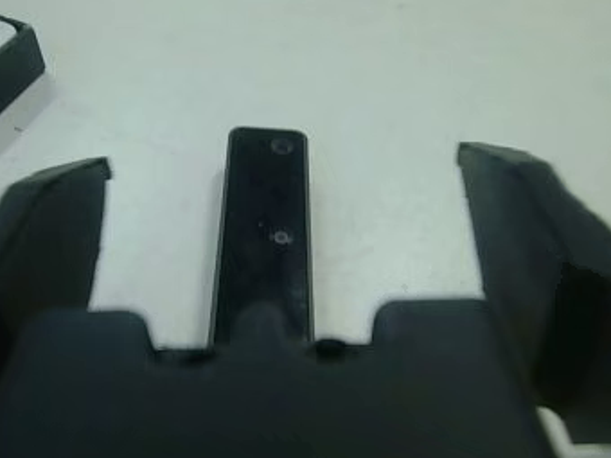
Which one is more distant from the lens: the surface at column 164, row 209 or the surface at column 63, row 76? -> surface at column 63, row 76
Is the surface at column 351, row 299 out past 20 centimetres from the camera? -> no
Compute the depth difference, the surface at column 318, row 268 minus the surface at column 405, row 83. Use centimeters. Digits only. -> -5.8
